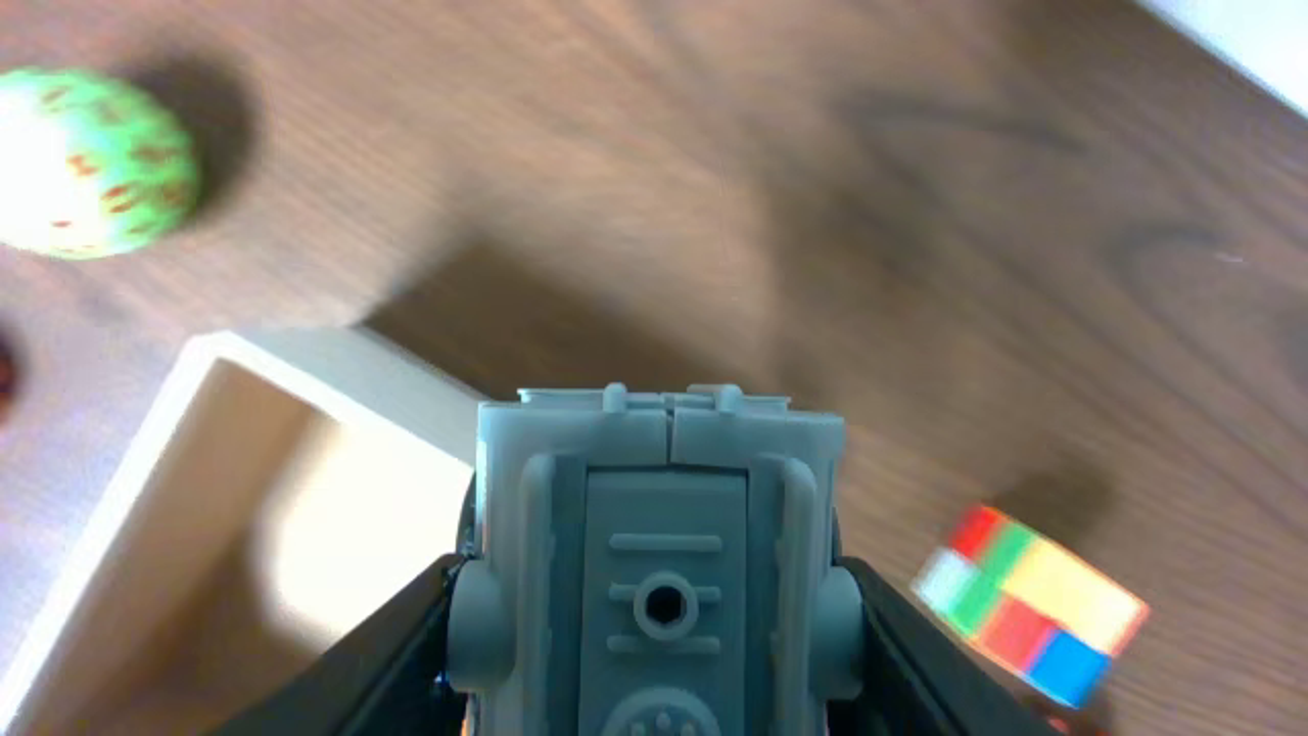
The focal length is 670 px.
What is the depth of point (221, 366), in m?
0.196
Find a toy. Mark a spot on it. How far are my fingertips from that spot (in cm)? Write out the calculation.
Where the fingertips would meet: at (646, 608), depth ≈ 9.5 cm
Toy: at (103, 172), depth ≈ 22.4 cm
Forward = object depth - fingertip depth = 22.4 - 9.5 = 12.9 cm
Right of the fingertips ≈ -18.5 cm
Down from the fingertips ≈ -10.0 cm
Straight-line distance = √(forward² + right² + down²) = √(12.9² + (-18.5)² + (-10.0)²) = 24.7 cm
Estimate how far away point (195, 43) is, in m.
0.273
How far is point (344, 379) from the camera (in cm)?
20.5
